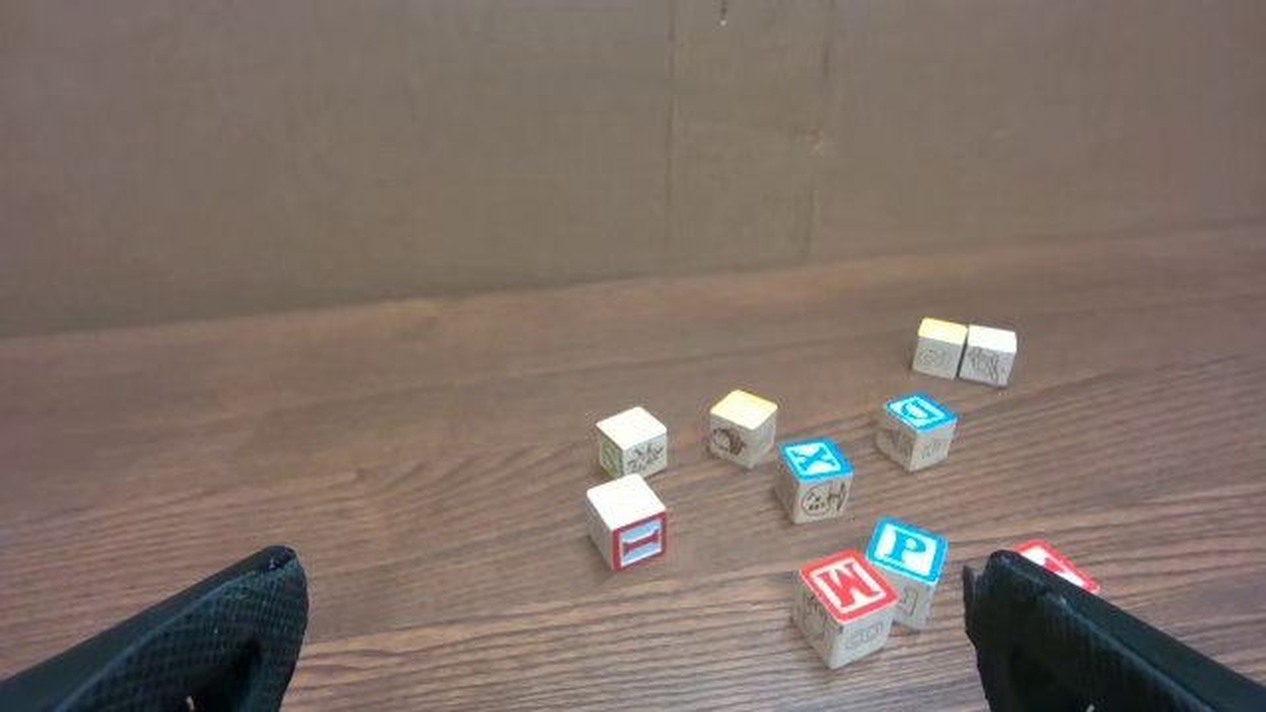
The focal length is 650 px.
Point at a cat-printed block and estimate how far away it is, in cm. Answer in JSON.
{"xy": [630, 432], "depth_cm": 35.8}
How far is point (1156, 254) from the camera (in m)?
0.65
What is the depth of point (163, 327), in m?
0.56
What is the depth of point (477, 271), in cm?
60.6
